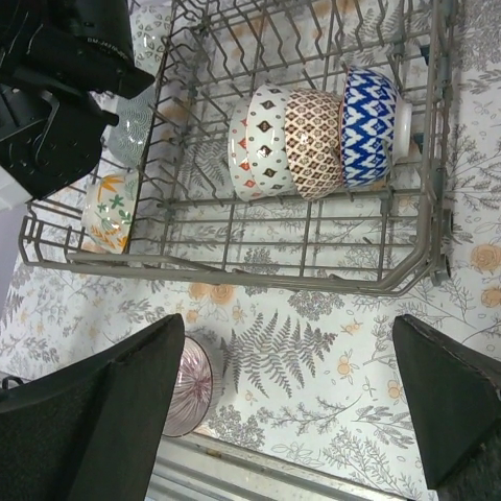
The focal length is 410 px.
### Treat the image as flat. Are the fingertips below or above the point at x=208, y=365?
The fingertips appear above the point at x=208, y=365 in the image.

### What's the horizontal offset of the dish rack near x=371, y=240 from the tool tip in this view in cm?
About 9.1 centimetres right, I think.

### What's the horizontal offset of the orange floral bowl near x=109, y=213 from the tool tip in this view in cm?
About 22.3 centimetres left, I think.

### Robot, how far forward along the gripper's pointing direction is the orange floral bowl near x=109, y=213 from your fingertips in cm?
Roughly 27.9 centimetres.

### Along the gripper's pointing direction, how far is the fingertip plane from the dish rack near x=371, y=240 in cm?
Approximately 22.6 centimetres.

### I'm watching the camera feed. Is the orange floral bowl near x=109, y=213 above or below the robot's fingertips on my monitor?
In the image, the orange floral bowl near x=109, y=213 is above the robot's fingertips.

